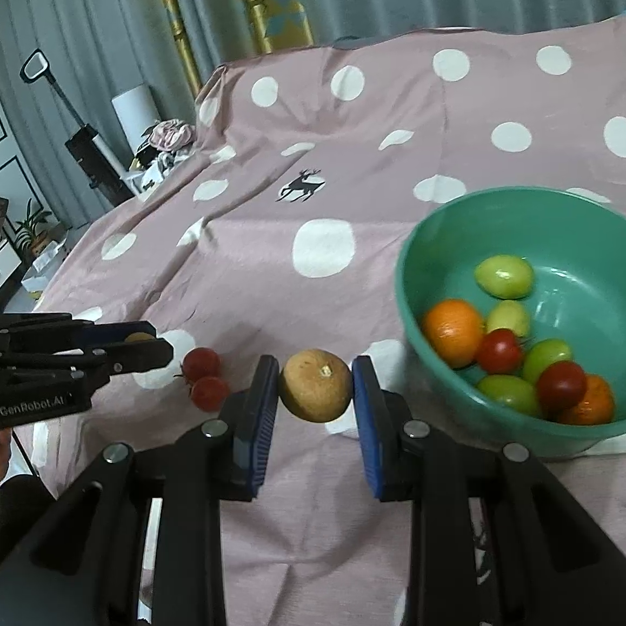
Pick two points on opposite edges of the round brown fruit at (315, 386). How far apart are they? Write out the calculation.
True size ≈ 2.6 cm
Endpoints: (315, 349), (315, 423)
Size in pixels = 423 − 349 = 74 px
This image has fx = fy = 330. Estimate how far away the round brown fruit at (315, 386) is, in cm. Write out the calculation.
Distance = focal length × true size ÷ size in pixels = 330 × 2.6 ÷ 74 = 11.6 cm
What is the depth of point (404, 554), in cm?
12.6
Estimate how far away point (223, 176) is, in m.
0.582
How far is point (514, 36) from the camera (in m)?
0.403
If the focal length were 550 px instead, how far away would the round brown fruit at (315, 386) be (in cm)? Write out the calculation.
Distance = focal length × true size ÷ size in pixels = 550 × 2.6 ÷ 74 = 19.3 cm
